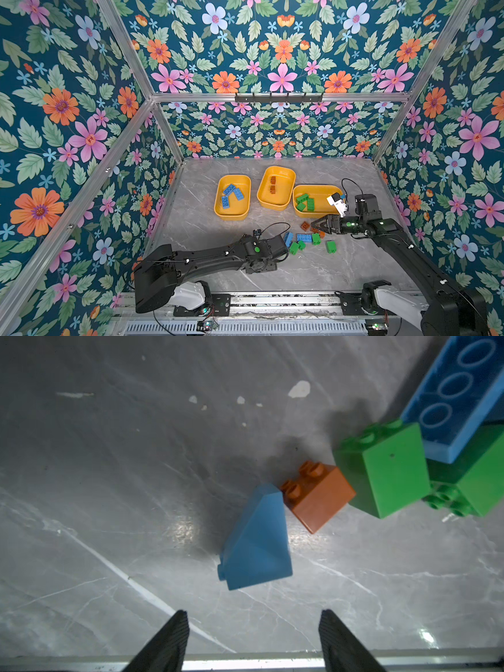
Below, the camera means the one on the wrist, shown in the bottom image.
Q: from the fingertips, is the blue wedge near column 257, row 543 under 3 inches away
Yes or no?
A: Yes.
